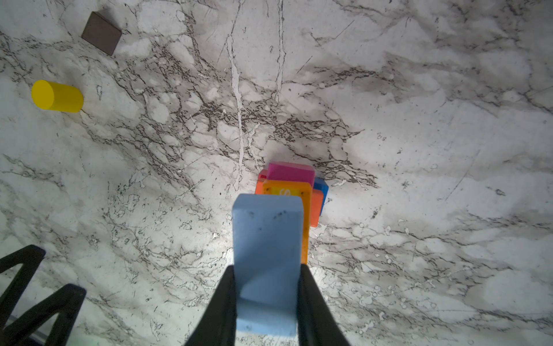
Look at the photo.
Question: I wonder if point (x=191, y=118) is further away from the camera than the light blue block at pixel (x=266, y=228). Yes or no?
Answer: Yes.

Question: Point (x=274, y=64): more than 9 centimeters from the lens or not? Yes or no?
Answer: Yes.

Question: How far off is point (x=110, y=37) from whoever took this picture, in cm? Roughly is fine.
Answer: 22

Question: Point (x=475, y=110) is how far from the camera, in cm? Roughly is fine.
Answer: 18

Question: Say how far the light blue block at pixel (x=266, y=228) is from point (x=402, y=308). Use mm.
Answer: 235

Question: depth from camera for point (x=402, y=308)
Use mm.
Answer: 213

